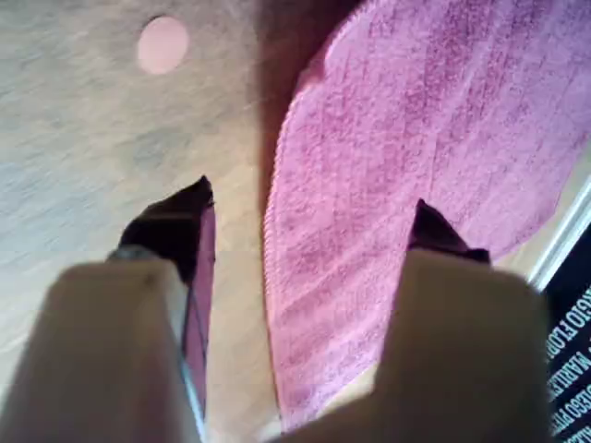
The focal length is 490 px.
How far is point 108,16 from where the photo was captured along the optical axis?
8.5 centimetres

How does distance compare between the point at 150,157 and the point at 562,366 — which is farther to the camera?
the point at 562,366

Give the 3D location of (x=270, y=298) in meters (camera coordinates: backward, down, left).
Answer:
(-0.189, 0.027, 0.002)

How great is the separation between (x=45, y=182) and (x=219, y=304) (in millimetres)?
87

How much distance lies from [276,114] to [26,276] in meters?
0.07

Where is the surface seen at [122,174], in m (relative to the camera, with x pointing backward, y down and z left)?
(-0.109, -0.012, 0.035)

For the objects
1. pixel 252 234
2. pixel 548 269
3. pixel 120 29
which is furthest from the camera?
pixel 548 269

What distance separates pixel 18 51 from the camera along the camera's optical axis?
7.9cm

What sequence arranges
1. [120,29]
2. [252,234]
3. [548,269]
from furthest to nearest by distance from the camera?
[548,269]
[252,234]
[120,29]

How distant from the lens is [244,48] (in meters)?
0.11

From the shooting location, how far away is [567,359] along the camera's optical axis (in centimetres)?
79.6

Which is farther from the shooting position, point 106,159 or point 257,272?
point 257,272

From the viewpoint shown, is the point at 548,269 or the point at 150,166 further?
the point at 548,269

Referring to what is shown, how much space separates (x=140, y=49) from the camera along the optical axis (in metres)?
0.09

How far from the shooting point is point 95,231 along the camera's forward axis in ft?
0.38

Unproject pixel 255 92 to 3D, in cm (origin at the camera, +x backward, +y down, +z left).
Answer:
(-12.1, -3.4, 0.5)

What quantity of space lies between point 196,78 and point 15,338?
0.08 metres

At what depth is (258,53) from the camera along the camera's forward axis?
11.3 cm

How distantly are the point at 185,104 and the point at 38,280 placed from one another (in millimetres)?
53

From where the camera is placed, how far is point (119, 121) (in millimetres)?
100

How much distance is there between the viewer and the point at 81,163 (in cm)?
10.1

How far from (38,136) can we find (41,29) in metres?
0.02
